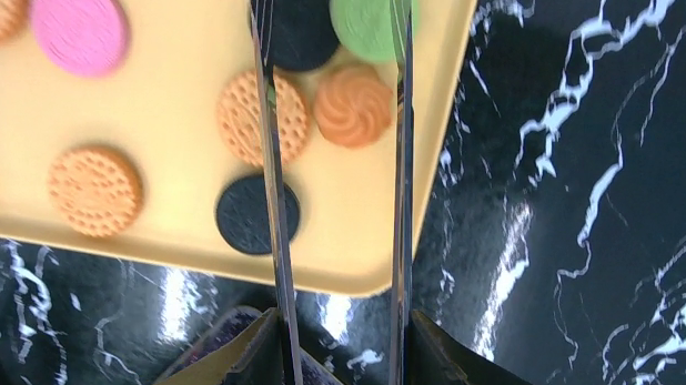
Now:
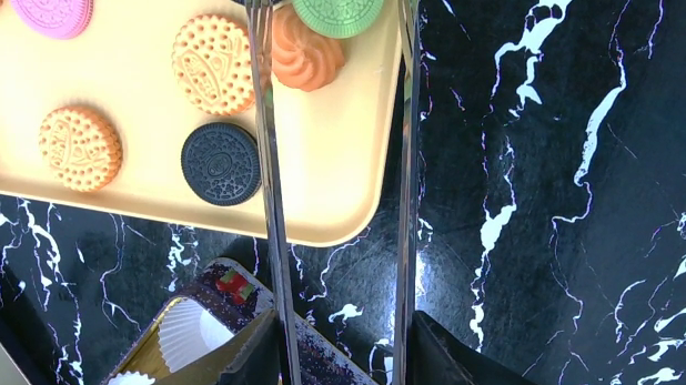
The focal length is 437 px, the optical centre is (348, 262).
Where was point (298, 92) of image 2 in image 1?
[342, 150]
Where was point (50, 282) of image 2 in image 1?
[32, 331]
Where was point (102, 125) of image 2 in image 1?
[128, 170]
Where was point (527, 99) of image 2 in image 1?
[545, 171]
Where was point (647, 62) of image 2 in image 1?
[640, 148]
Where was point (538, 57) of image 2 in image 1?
[556, 136]
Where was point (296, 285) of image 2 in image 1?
[317, 331]
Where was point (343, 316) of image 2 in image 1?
[362, 362]
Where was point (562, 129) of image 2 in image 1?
[570, 197]
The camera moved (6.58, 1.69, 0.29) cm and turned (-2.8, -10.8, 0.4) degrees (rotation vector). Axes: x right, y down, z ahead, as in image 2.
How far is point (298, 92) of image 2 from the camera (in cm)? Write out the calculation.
Match in image 1: (342, 150)
Lens distortion: small
Without the rotation = (342, 150) rotated by (2.8, 10.8, -0.4) degrees = (425, 125)
Shift in x = 425 - 298 = 127 px
Pixels from centre = 425 - 348 = 77 px
Depth = (focal length · move right - pixels from centre · move ahead) / shift = (437 · 6.58 - 77 · 0.29) / 127 = (2875.46 - 22.33) / 127 = 2853.13 / 127 = 22.5 cm
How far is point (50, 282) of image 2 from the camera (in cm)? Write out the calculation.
Match in image 1: (32, 331)
Lens distortion: small
Without the rotation = (32, 331) rotated by (2.8, 10.8, -0.4) degrees = (145, 305)
Shift in x = 145 - 50 = 95 px
Pixels from centre = 145 - 348 = -203 px
Depth = (focal length · move right - pixels from centre · move ahead) / shift = (437 · 6.58 - (-203) · 0.29) / 95 = (2875.46 - (-58.87)) / 95 = 2934.33 / 95 = 30.9 cm
